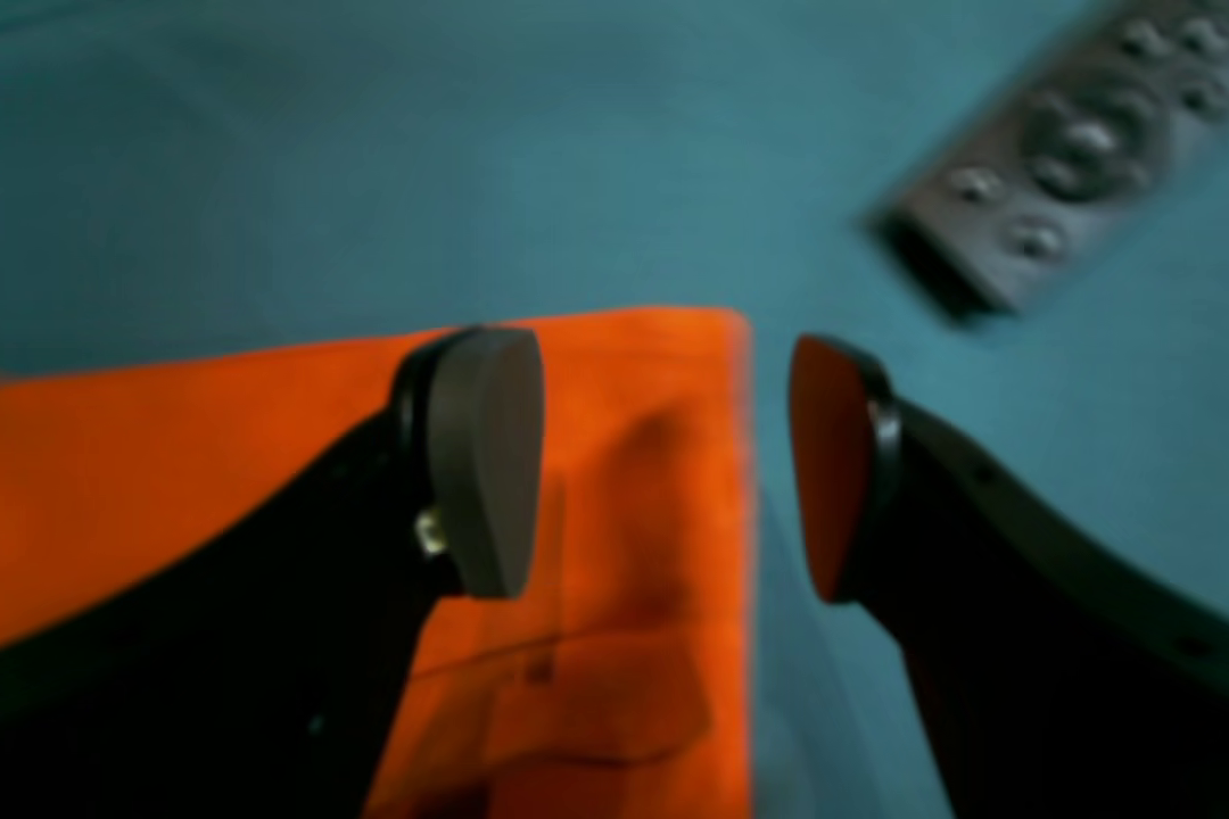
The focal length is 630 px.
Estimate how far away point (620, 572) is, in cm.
15.9
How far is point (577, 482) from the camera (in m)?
0.161
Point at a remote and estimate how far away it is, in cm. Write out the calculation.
Pixel: (1112, 117)
Edges: (1056, 53), (1168, 181)
Apparent span = √((1168 − 1056)² + (181 − 53)²) = 170 px
Real span ≈ 4.1 cm
Depth = focal length × real span / apparent span = 630 × 4.1 / 170 = 15.2 cm
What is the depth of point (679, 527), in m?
0.157
